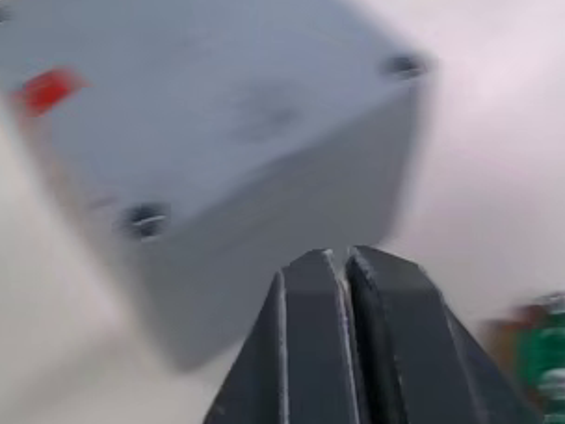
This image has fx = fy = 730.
> At what distance from the camera does pixel (359, 41) appear (meters)? Answer in JSON.
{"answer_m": 0.142}
> Can you tell how far the lid at pixel (188, 51) is from the camera (meters)? Answer in JSON.
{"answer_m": 0.141}
> In terms of depth, which comes first from the camera: pixel (240, 166) or pixel (435, 304)? Answer in JSON.
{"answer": "pixel (435, 304)"}
> Give an estimate of the distance between pixel (253, 26) and the lid at pixel (188, 51). In meters, please. Answer in JSON.
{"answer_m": 0.014}
> distance from camera to pixel (283, 2) (meters)? Answer in JSON.
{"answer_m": 0.150}
